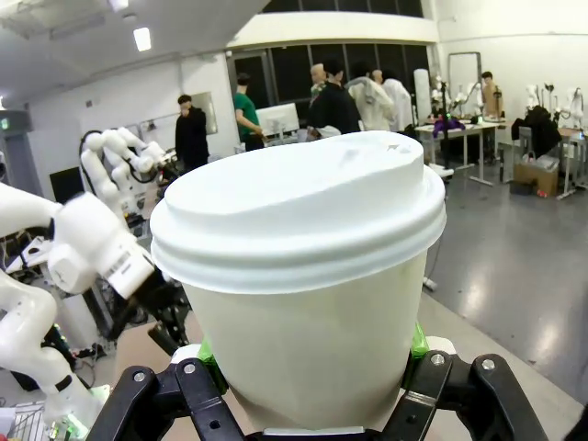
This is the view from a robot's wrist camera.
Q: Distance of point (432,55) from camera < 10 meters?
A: Yes.
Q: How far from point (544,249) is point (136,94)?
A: 6.61 meters.
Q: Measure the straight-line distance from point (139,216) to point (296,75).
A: 5.23 meters.
